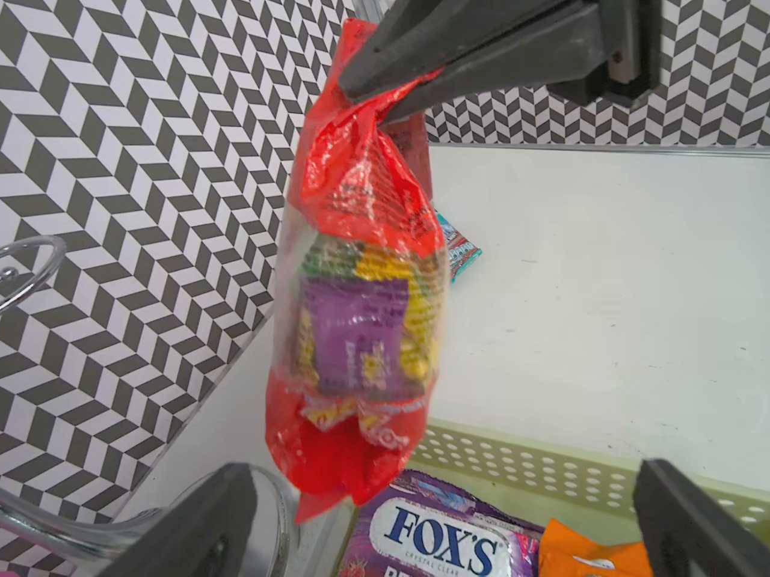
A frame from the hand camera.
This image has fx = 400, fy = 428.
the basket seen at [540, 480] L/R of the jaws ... Right
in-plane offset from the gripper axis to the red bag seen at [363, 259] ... Left 1.8cm / up 3.0cm
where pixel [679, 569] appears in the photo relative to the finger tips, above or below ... Below
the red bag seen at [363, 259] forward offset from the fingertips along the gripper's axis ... 4.2cm
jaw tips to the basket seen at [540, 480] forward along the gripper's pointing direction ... 13.0cm
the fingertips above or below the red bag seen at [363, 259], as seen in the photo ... Below
